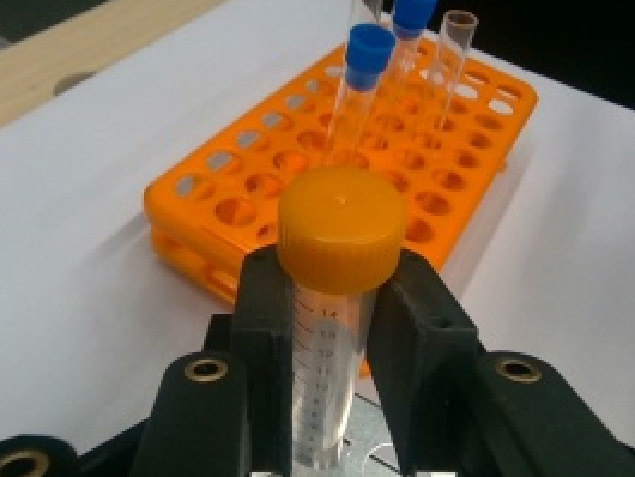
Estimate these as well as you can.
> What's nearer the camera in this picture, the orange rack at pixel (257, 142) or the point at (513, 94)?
the orange rack at pixel (257, 142)
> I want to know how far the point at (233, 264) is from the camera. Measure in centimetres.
21.0 centimetres
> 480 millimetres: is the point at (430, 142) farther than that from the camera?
no
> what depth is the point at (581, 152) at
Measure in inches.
15.5 inches
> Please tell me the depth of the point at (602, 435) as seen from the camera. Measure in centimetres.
6.0 centimetres
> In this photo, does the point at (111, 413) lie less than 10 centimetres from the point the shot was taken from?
no
